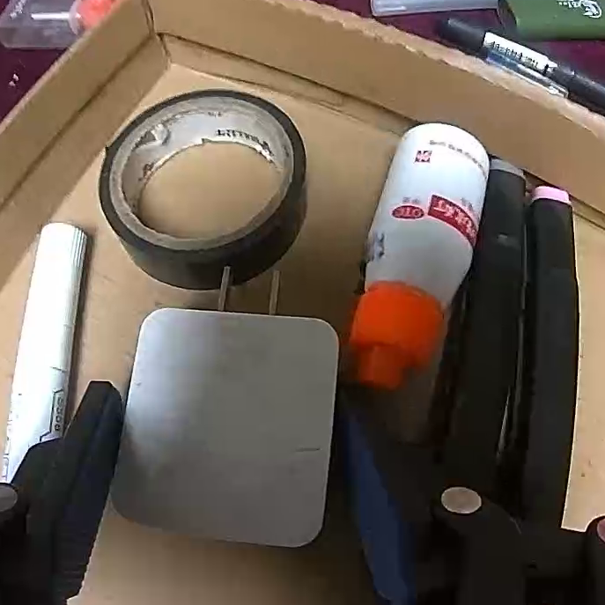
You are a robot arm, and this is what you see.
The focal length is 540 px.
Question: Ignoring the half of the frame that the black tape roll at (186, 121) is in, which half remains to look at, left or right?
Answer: right

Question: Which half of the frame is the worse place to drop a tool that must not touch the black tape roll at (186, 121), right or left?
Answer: left

